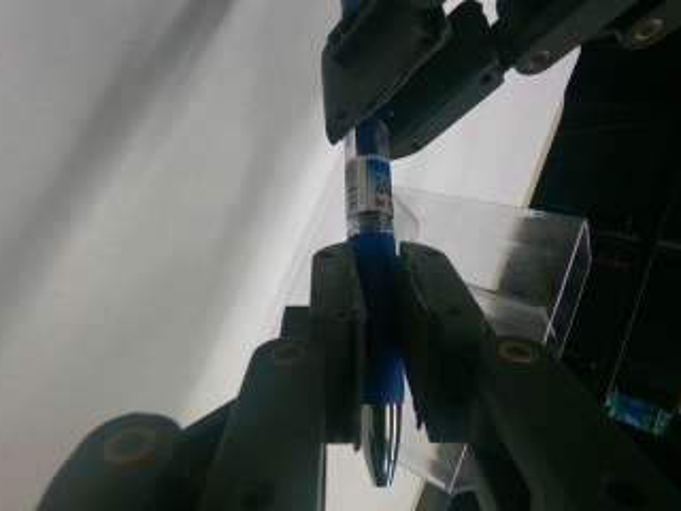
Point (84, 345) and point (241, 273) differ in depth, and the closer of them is point (84, 345).
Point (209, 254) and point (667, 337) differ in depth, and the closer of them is point (209, 254).
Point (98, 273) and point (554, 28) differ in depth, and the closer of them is point (554, 28).
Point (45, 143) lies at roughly 11.6 centimetres from the camera.
